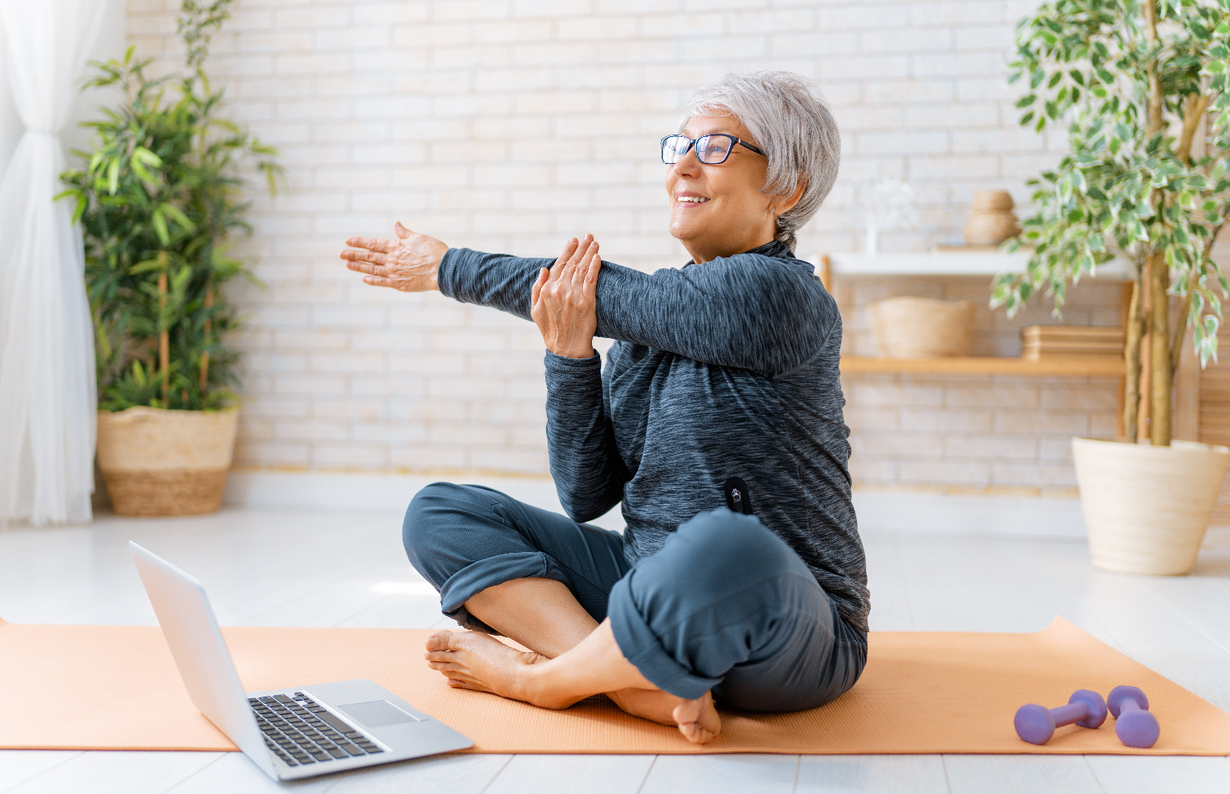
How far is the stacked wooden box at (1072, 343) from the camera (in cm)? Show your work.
Edge pixels: (1021, 343), (1124, 343)
Actual size ~ 32.9 cm
Size in the image = 1124 - 1021 = 103 px
Focal length ~ 1030 px
Depth = focal length * actual size / size in the image = 1030 * 32.9 / 103 = 329.0 cm
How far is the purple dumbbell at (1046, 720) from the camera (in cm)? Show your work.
Edge pixels: (1015, 729), (1106, 704)
Actual size ~ 12.9 cm
Size in the image = sqrt((1106 - 1015)**2 + (729 - 704)**2) = 94 px
Depth = focal length * actual size / size in the image = 1030 * 12.9 / 94 = 141.4 cm
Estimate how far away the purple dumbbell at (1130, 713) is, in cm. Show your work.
Edge pixels: (1118, 686), (1145, 748)
Actual size ~ 9.1 cm
Size in the image = sqrt((1145 - 1118)**2 + (748 - 686)**2) = 68 px
Depth = focal length * actual size / size in the image = 1030 * 9.1 / 68 = 137.8 cm
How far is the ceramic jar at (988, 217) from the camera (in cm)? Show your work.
Edge pixels: (963, 230), (1020, 230)
Actual size ~ 18.5 cm
Size in the image = 1020 - 963 = 57 px
Depth = focal length * actual size / size in the image = 1030 * 18.5 / 57 = 334.3 cm
